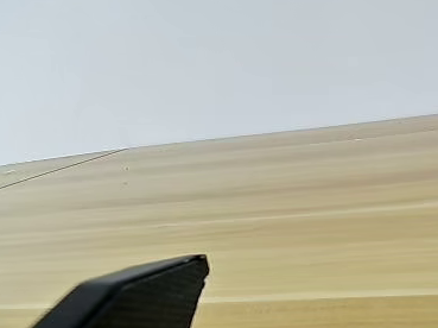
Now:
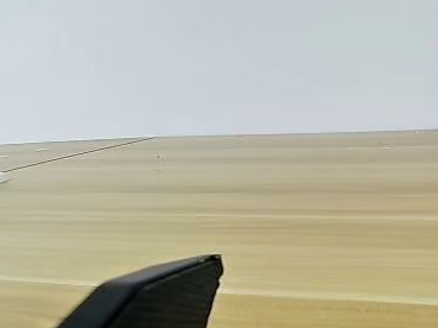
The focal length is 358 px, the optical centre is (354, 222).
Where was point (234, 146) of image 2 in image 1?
[208, 151]
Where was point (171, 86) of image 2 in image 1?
[136, 94]
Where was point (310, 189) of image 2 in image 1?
[288, 187]
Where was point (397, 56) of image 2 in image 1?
[365, 45]
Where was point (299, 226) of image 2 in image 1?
[279, 226]
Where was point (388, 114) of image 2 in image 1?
[362, 105]
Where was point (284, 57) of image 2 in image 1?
[250, 55]
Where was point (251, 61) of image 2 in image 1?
[216, 61]
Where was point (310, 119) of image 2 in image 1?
[283, 116]
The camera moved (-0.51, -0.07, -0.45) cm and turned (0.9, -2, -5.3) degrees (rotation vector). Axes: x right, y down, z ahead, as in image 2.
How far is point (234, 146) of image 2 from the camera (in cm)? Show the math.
Match in image 1: (208, 151)
Lens distortion: small
With the camera's turn undone = (208, 151) rotated by (-0.9, 2, 5.3) degrees = (230, 145)
Parallax in x = 230 - 234 = -4 px, too small to triangulate
Depth by eye ≈ 54.7 cm
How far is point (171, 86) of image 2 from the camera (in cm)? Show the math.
Match in image 1: (136, 94)
Lens distortion: small
With the camera's turn undone = (136, 94) rotated by (-0.9, 2, 5.3) degrees = (166, 84)
Parallax in x = 166 - 171 = -5 px, too small to triangulate
Depth by eye ≈ 58.9 cm
